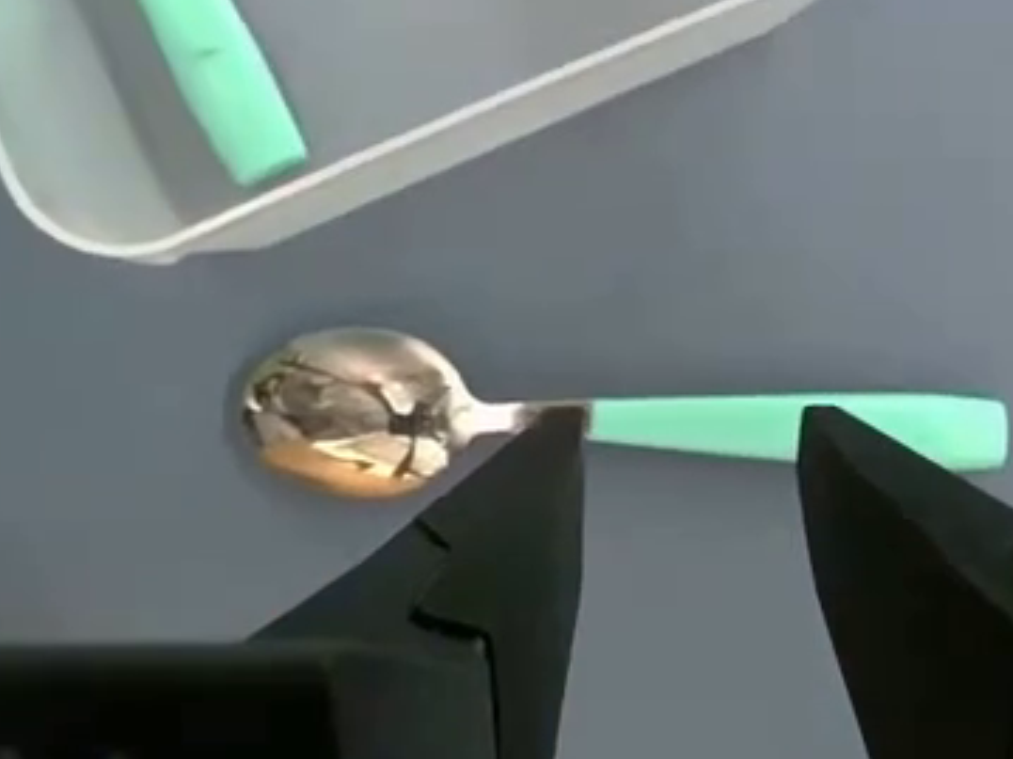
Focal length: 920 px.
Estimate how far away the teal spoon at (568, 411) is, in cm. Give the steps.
Real size ≈ 19.0 cm
Edges: (244, 411), (1005, 411)
Size in the image = 1005 - 244 = 761 px
Depth = focal length · real size / size in the image = 920 · 19.0 / 761 = 23.0 cm
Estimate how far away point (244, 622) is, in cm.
21.3
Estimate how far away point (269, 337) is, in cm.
21.8
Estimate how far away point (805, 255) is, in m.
0.24
